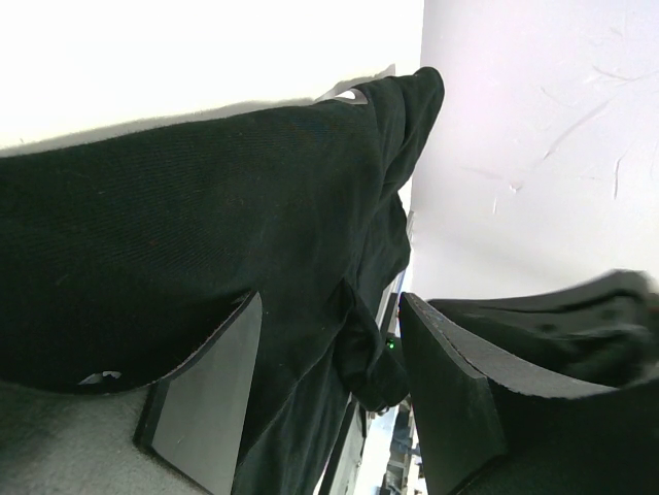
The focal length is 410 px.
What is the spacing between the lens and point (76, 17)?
0.075 m

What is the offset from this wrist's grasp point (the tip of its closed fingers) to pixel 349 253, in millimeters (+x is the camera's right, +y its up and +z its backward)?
(11, 18, -78)

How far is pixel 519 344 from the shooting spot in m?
0.238

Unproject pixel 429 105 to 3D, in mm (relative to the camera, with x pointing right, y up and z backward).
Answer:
(85, 128, -348)

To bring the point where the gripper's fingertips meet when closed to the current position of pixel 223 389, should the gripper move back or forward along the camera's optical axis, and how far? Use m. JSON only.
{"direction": "back", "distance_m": 0.047}

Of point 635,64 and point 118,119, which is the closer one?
point 118,119

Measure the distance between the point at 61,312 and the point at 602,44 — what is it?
668 mm

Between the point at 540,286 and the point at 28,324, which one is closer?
the point at 28,324

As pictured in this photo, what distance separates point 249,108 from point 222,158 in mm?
38

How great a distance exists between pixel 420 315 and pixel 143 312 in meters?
0.074

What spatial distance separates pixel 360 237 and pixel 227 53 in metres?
0.151

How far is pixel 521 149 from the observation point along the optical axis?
62.5cm

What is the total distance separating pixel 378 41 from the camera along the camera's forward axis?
1.003ft

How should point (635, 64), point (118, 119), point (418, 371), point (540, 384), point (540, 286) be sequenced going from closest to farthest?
point (540, 384), point (118, 119), point (418, 371), point (635, 64), point (540, 286)

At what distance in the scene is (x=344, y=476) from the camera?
0.413m

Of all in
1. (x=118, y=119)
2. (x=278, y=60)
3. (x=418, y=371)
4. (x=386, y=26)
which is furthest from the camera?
(x=386, y=26)

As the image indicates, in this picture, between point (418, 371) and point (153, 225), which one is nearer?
point (153, 225)

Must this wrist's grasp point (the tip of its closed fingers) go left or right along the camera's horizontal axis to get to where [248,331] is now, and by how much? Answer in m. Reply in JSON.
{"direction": "left", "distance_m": 0.025}

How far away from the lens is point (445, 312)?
267 millimetres

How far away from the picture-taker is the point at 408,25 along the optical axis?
0.424m

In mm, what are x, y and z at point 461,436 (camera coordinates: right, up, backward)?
(25, -35, -78)

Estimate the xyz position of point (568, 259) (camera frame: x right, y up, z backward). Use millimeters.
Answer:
(419, -9, -709)

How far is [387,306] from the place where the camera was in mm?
560

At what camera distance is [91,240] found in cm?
8.0

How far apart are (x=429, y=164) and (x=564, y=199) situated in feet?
0.738

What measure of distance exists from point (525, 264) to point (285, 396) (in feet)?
2.243

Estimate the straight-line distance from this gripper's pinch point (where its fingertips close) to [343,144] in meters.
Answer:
0.083
